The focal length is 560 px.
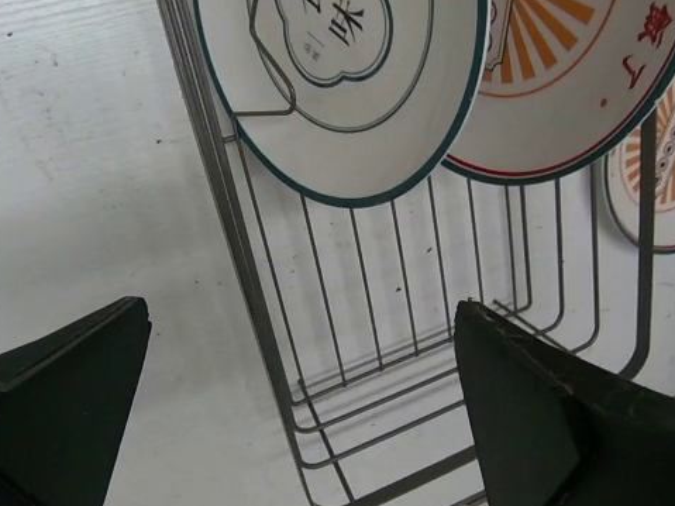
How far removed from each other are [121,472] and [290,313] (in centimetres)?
16.2

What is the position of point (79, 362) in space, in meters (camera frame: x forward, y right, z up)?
(0.108, -0.051, -0.022)

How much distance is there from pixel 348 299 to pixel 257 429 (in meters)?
0.12

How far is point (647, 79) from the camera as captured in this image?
0.21m

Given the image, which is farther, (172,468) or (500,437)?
(172,468)

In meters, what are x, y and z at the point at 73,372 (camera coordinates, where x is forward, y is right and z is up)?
(0.105, -0.051, -0.023)

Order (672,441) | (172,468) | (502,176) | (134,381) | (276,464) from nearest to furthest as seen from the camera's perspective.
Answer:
(672,441), (134,381), (502,176), (172,468), (276,464)

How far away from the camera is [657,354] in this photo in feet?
1.88

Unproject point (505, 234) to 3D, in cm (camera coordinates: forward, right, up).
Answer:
(44.8, 13.4, 1.5)

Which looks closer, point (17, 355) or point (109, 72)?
point (17, 355)

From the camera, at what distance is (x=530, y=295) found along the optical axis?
47.8 cm

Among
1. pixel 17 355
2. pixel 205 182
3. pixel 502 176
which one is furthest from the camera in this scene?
pixel 205 182

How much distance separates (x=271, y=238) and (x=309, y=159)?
9.6 cm

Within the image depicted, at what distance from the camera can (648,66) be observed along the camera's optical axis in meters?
0.21

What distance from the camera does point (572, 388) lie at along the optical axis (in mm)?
86

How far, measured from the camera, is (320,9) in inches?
10.01

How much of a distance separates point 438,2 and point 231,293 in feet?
0.76

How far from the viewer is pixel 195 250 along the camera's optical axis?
35.3cm

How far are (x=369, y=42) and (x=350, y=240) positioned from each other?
0.17 m

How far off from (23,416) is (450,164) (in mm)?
265

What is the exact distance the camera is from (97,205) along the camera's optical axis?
322 mm

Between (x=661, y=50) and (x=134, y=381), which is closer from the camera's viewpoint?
(x=134, y=381)

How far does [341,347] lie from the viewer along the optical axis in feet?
1.37
